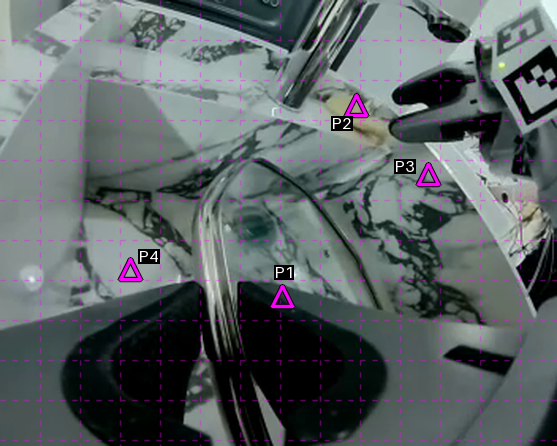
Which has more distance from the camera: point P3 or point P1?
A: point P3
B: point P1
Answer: A
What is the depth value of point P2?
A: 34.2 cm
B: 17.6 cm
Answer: A
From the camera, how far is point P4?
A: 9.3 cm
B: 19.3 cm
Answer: B
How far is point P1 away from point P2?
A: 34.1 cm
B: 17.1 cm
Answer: A
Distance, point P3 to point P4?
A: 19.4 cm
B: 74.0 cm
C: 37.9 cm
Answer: C
